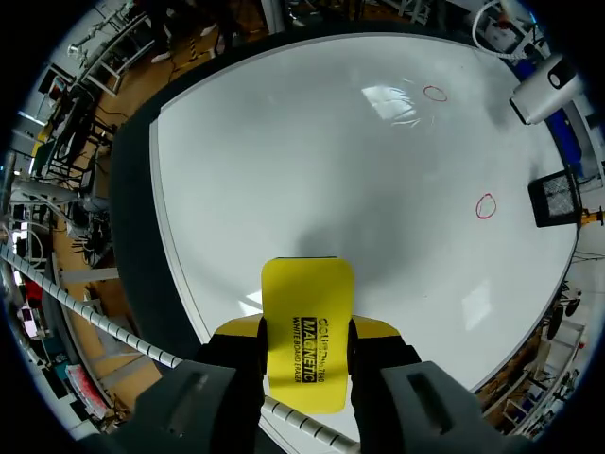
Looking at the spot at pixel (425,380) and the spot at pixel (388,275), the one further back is the spot at pixel (388,275).
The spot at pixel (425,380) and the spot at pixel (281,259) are 8 cm apart.
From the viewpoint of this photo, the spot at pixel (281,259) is 10 cm away.
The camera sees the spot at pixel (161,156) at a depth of 19 cm.
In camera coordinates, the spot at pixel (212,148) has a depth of 19 cm.
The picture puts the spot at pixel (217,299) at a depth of 18 cm.
